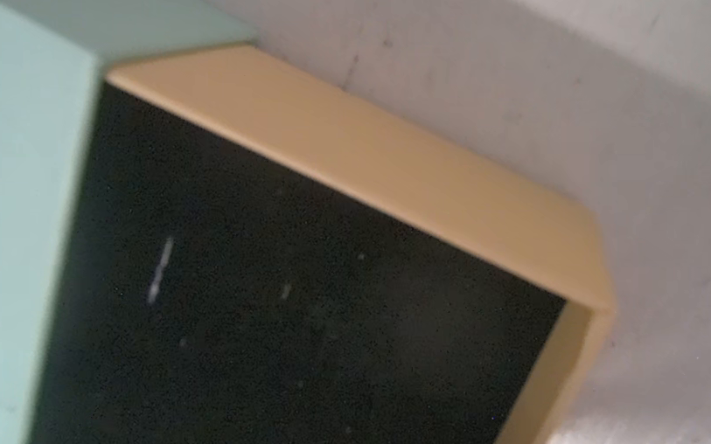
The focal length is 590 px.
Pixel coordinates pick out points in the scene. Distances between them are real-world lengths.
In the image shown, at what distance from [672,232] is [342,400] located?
60 millimetres

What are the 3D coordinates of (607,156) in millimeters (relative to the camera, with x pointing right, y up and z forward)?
(39, 9, 86)

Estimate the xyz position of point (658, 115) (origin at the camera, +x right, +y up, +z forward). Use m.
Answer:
(0.045, 0.015, 0.082)

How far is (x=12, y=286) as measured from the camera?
7.6 centimetres

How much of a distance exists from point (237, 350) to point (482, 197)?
5.0 centimetres

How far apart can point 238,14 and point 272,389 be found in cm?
5.9

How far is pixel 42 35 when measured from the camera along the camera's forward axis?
0.063 m

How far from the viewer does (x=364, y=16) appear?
8.7cm

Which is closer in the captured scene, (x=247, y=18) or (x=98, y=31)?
(x=98, y=31)

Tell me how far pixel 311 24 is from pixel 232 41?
0.040 ft

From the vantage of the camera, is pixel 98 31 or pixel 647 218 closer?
pixel 98 31

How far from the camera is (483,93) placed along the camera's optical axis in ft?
0.286

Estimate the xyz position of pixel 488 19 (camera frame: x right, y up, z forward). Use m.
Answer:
(0.020, 0.028, 0.083)

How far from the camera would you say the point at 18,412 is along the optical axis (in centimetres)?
8.4

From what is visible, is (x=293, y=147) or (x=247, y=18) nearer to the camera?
(x=293, y=147)

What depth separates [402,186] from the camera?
72mm

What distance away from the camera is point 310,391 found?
104 millimetres

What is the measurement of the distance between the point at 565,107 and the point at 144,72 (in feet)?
0.190

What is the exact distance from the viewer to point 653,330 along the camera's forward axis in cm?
9.4

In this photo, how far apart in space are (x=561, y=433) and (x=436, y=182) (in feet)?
0.184

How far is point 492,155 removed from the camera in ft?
0.298
